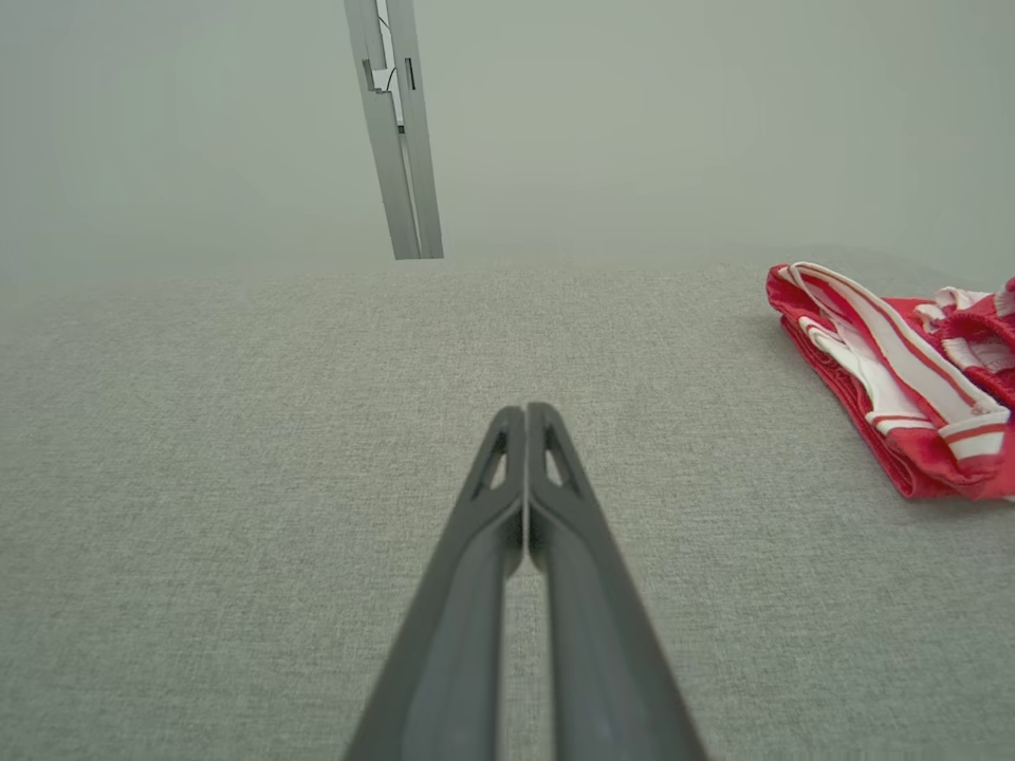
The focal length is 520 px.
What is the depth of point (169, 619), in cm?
19.8
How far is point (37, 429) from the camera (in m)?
0.285
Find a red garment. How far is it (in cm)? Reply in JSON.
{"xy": [955, 447], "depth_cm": 20.9}
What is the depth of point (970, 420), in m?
0.206
